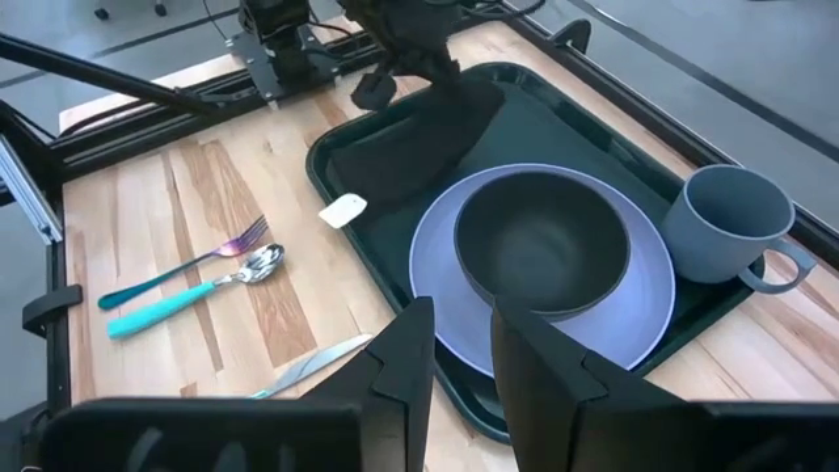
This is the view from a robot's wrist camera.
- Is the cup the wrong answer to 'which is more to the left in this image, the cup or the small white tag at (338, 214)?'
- Yes
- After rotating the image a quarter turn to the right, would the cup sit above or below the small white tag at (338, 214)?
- Below
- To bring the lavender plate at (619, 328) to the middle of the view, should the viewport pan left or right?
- Right
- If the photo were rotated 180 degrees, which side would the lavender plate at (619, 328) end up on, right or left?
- Left
